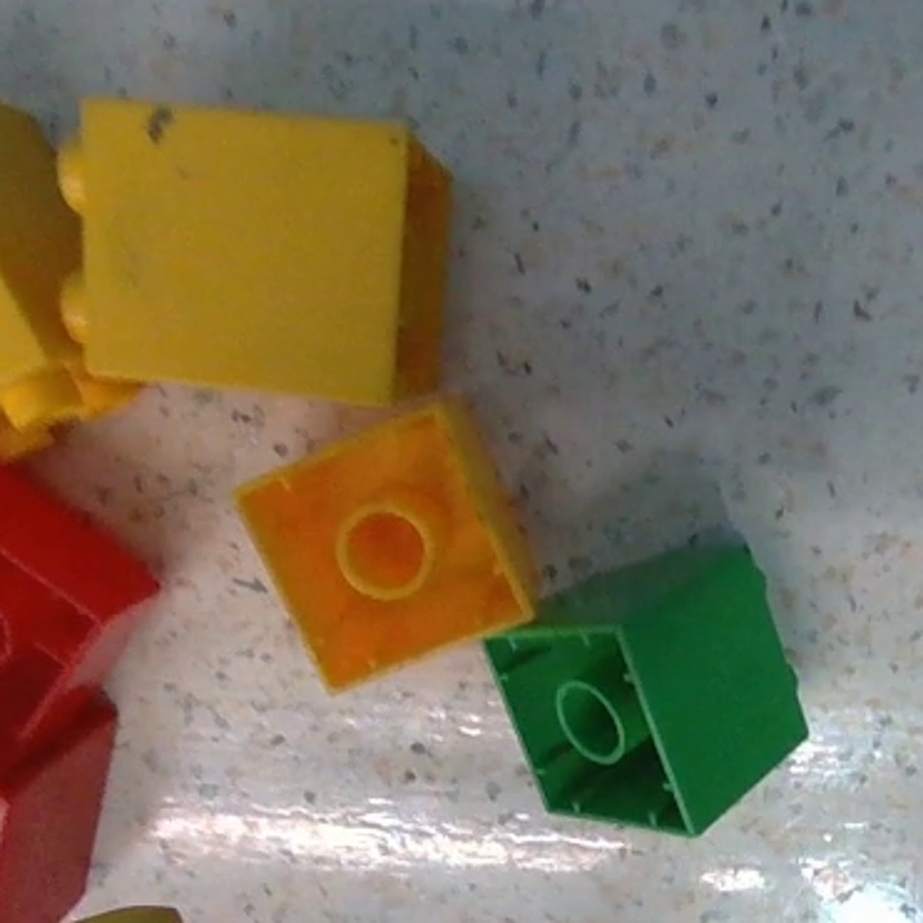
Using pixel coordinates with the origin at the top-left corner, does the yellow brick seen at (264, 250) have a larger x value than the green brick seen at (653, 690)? no
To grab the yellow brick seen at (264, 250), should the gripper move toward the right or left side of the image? left
